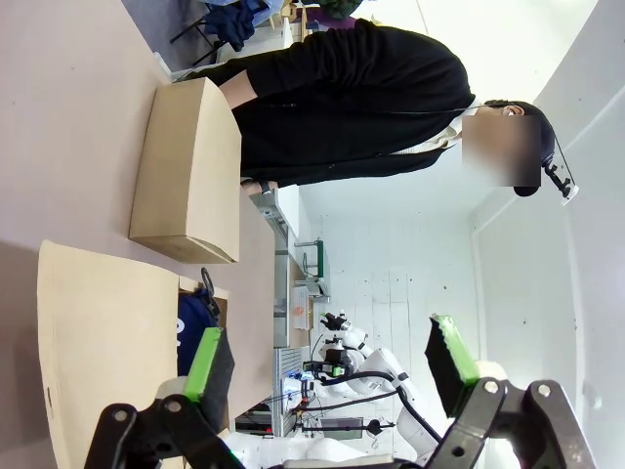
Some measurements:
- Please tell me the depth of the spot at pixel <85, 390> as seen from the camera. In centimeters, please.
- 22 cm.
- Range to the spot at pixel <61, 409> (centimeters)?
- 19 cm.
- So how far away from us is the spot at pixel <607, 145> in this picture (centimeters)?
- 156 cm.
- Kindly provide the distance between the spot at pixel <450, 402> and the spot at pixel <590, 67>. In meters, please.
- 2.58 m.
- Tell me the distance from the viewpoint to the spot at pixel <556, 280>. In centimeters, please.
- 219 cm.
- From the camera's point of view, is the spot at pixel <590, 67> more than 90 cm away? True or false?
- True.
